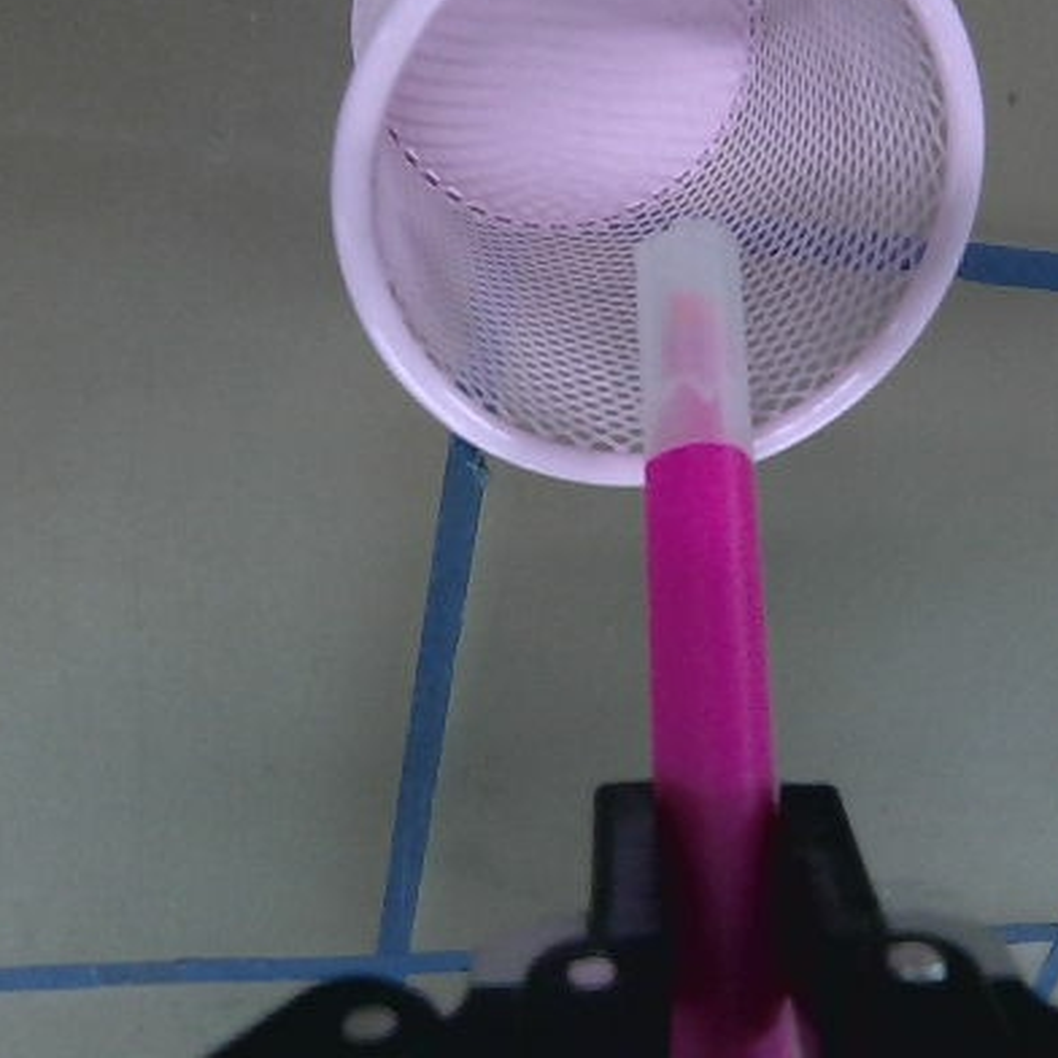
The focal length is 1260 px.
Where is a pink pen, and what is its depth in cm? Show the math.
Location: (716, 786)
Opposite edges: (651, 645), (764, 637)
Size in pixels = √((764 - 651)² + (645 - 637)²) = 113 px
True size ≈ 1.4 cm
Distance = focal length × true size / size in pixels = 1260 × 1.4 / 113 = 15.6 cm
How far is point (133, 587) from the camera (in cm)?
29.9
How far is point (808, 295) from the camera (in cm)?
21.0
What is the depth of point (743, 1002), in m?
0.136
